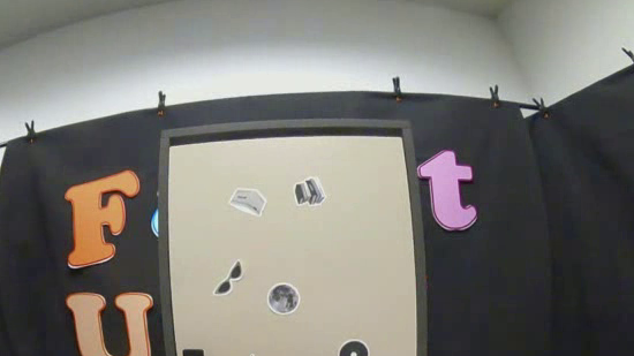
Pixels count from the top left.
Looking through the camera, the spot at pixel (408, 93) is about 130 cm away.
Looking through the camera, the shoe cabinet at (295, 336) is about 47 cm away.
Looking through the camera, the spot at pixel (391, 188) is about 56 cm away.
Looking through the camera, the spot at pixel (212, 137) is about 56 cm away.
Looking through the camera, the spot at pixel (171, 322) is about 46 cm away.
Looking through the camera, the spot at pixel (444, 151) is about 121 cm away.
